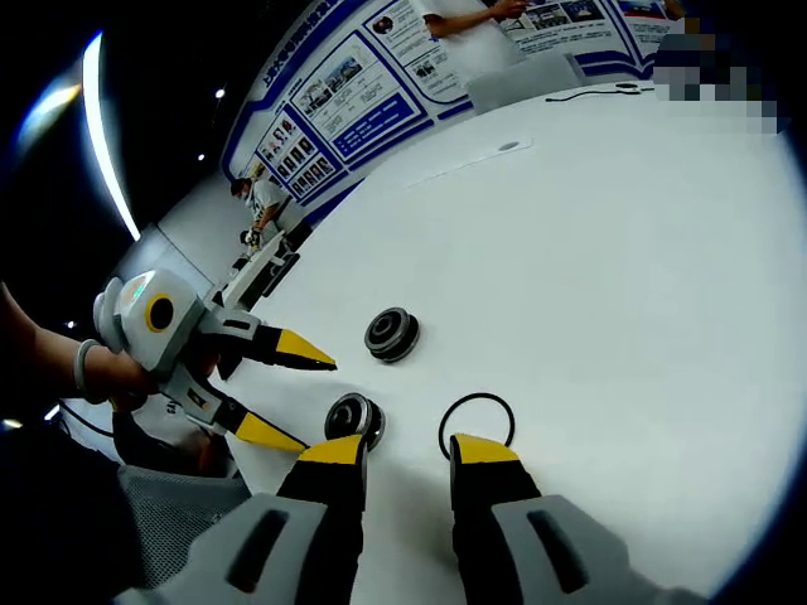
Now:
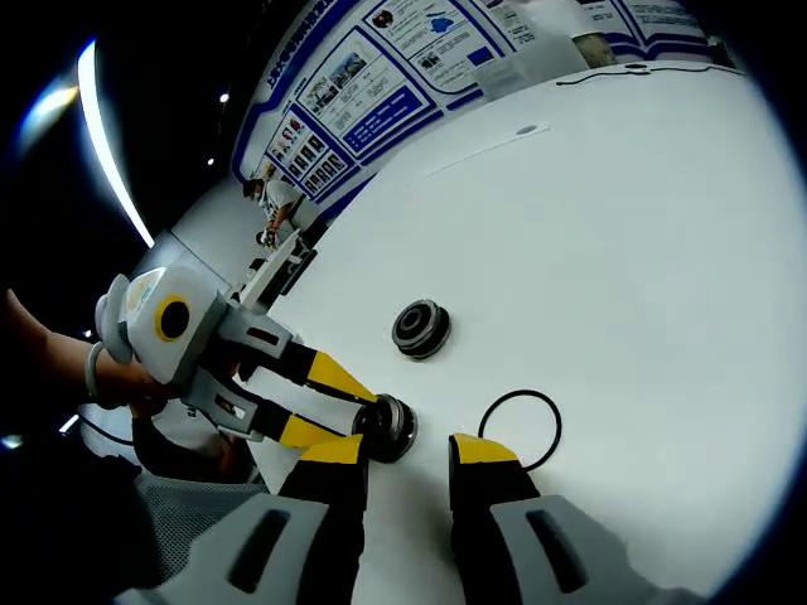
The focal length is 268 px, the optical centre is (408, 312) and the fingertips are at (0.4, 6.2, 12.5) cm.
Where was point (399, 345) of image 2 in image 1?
[370, 349]
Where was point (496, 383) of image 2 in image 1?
[457, 386]
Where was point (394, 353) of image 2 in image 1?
[365, 356]
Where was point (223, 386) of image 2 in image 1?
[197, 383]
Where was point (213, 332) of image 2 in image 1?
[194, 328]
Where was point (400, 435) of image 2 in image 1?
[367, 431]
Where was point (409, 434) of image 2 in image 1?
[376, 431]
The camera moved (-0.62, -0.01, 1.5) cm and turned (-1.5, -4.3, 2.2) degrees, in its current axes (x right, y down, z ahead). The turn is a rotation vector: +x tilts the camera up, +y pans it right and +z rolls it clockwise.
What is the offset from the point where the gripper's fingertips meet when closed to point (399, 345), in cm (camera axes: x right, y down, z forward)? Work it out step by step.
Same point in image 1: (370, 349)
Lens distortion: small
Corrected for the turn = (370, 349) rotated by (1.5, 4.3, -2.2) degrees = (392, 343)
Disparity in x = 392 − 399 = -7 px, too small to triangulate
Depth by eye ≈ 18.8 cm
Right of the camera = (x − centre x) × depth / focal length = (399 − 408) × 18.8 / 268 = -0.6 cm
Down from the camera = (y − centre y) × depth / focal length = (345 − 312) × 18.8 / 268 = 2.3 cm
Offset = (right, down, depth) − fingertips = (-0.6, 2.3, 18.8) − (0.4, 6.2, 12.5) = (-1.0, -3.9, 6.3) cm
Between the fingers? no
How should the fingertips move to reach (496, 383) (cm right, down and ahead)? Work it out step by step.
Same point in image 1: (457, 386)
Lens distortion: too large to triangulate
Depth by eye ≈ 13.9 cm
Right of the camera ≈ 4.9 cm
Down from the camera ≈ 4.0 cm
Offset = (right, down, depth) − fingertips = (4.9, 4.0, 13.9) − (0.4, 6.2, 12.5) = (4.5, -2.2, 1.4) cm
Between the fingers? no
